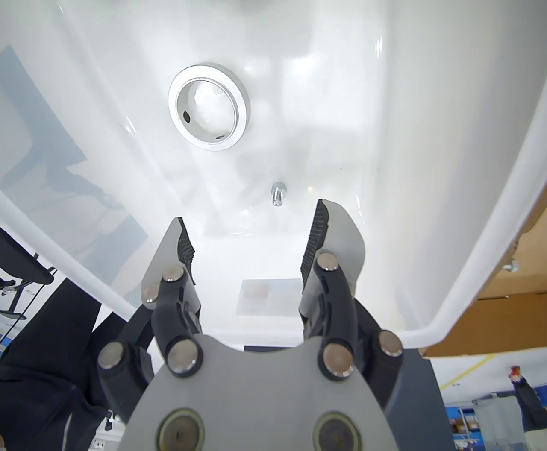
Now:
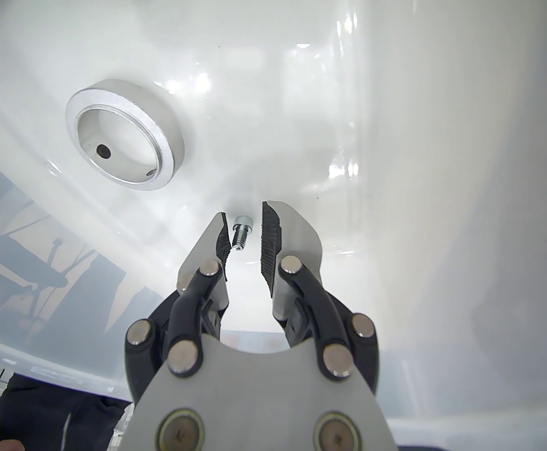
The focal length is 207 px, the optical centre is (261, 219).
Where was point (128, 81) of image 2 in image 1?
[221, 66]
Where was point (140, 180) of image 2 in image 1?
[212, 141]
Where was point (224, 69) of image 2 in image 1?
[292, 65]
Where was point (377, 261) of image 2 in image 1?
[380, 230]
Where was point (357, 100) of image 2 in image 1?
[376, 94]
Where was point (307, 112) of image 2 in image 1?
[343, 100]
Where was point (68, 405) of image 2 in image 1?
[52, 400]
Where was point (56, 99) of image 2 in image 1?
[156, 72]
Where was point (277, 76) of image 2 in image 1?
[327, 73]
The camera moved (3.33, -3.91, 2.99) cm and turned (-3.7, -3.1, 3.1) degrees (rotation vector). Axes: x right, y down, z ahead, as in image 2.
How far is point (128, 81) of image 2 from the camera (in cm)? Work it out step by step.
In image 1: (221, 66)
Lens distortion: too large to triangulate
Estimated depth ≈ 8.3 cm
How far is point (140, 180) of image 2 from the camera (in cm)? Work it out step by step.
In image 1: (212, 141)
Lens distortion: small
With the camera's turn undone = (212, 141) rotated by (3.7, 3.1, -3.1) degrees = (218, 129)
Disparity in x = 218 − 140 = 78 px
Pixels from centre = 218 − 261 = -43 px
Depth = (focal length × move right − pixels from centre × move ahead) ÷ disparity = (207 × 3.33 − (-43) × 2.99) ÷ 78 = (689.31 − (-128.57)) ÷ 78 = 817.88 ÷ 78 = 10.5 cm
